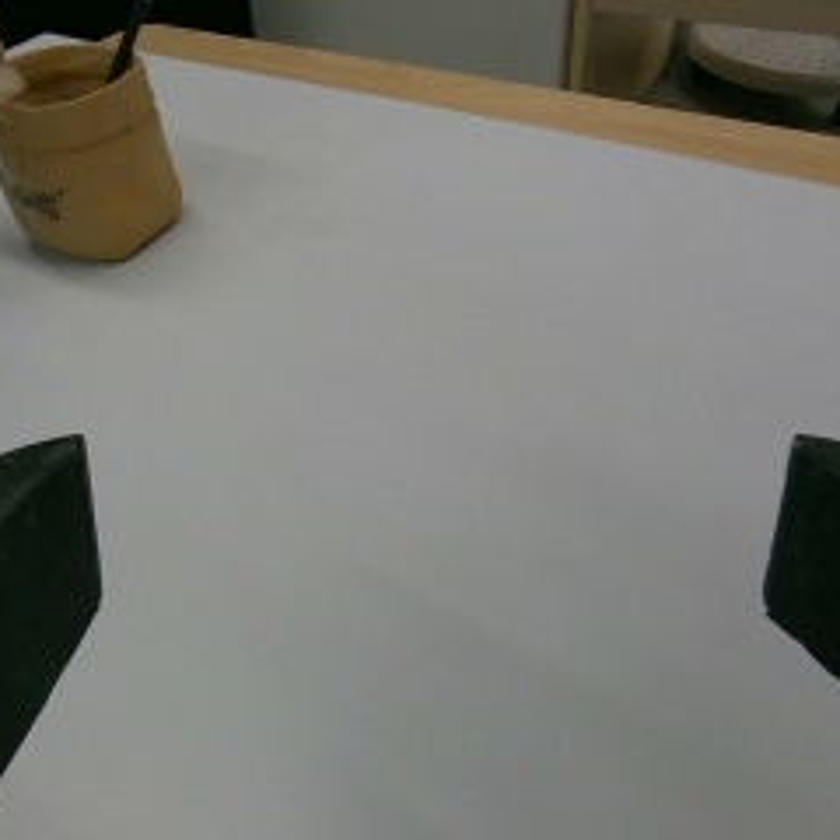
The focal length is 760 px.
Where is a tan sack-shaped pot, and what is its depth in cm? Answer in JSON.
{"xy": [89, 180], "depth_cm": 33.4}
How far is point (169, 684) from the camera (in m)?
0.208
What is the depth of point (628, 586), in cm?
21.5
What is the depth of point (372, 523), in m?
0.240
